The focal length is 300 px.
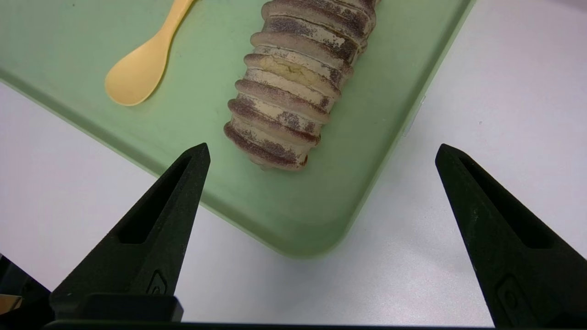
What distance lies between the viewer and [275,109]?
0.175m

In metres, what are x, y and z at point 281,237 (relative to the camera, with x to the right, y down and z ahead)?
(-0.010, 0.051, 0.215)

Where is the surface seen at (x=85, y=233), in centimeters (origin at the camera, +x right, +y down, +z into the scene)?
(-17.7, 5.6, 24.8)

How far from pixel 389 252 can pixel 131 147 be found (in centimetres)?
21.2

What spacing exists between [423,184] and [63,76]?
304 mm

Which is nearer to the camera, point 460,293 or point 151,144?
point 460,293

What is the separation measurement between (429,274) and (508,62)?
14.8cm

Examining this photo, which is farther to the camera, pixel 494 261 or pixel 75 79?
pixel 75 79

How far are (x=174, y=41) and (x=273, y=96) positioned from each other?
0.389ft

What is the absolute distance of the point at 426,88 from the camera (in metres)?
0.193

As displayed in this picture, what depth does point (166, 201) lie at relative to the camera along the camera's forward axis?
88 mm

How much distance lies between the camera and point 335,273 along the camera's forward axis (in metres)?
0.208

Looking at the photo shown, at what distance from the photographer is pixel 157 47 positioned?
9.10 inches

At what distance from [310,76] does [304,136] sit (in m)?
0.035

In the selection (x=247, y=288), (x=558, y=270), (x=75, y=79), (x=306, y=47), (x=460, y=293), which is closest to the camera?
(x=558, y=270)

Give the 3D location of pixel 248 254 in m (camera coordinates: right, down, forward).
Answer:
(-0.035, 0.065, 0.220)

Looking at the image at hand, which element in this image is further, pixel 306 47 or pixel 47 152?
pixel 47 152

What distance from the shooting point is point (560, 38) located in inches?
7.29

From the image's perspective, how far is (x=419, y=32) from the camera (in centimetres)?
19.8

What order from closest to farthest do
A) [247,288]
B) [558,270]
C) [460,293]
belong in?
1. [558,270]
2. [460,293]
3. [247,288]

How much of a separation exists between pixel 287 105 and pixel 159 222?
0.111m

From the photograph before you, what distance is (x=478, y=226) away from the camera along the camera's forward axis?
0.289 ft

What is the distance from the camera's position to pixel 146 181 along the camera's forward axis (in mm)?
237
